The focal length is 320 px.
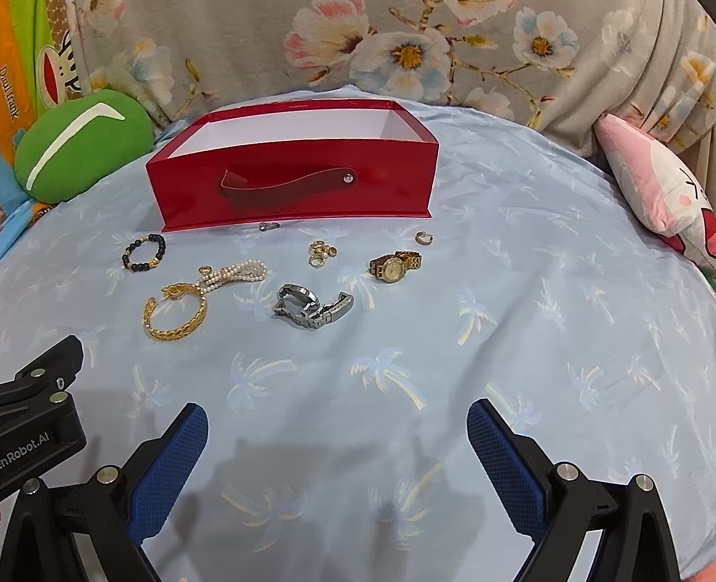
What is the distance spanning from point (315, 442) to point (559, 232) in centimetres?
40.6

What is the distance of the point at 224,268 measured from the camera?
268mm

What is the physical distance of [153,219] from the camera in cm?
36.0

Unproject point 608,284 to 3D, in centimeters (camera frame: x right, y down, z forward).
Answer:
(30.9, -1.6, 30.6)

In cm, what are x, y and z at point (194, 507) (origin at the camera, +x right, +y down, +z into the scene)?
(-9.5, 12.5, 13.7)

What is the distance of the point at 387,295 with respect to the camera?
0.881 feet

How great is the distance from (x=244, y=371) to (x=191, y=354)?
0.049m

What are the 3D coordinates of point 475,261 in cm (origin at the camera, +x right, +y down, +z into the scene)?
(11.9, -3.1, 30.8)

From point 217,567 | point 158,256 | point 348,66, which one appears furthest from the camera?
point 348,66

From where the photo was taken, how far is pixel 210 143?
478mm

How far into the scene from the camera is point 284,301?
0.248 metres

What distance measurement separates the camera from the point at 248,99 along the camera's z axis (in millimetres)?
621

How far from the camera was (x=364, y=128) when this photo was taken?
0.510 meters

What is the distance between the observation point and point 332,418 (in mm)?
188

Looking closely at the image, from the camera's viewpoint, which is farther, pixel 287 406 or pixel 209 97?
pixel 209 97

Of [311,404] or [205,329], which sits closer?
[311,404]

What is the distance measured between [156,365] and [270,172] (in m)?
0.218

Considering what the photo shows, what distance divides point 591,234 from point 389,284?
14.31 inches

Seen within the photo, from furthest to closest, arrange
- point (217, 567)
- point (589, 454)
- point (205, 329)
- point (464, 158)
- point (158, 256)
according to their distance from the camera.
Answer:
point (464, 158)
point (158, 256)
point (205, 329)
point (589, 454)
point (217, 567)

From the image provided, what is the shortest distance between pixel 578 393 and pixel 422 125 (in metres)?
0.348

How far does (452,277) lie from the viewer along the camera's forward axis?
0.289 meters

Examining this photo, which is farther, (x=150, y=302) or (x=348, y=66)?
(x=348, y=66)

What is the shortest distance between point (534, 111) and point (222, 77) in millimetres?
731
